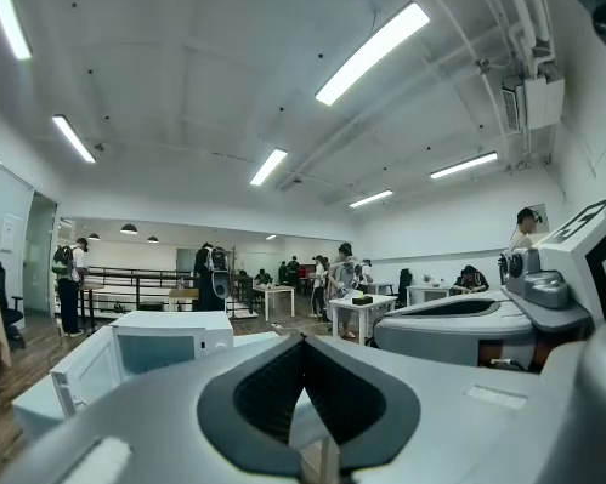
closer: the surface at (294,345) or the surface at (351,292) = The surface at (294,345).
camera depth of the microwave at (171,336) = 0.50 m.
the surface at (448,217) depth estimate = 3.73 m.
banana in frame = False.
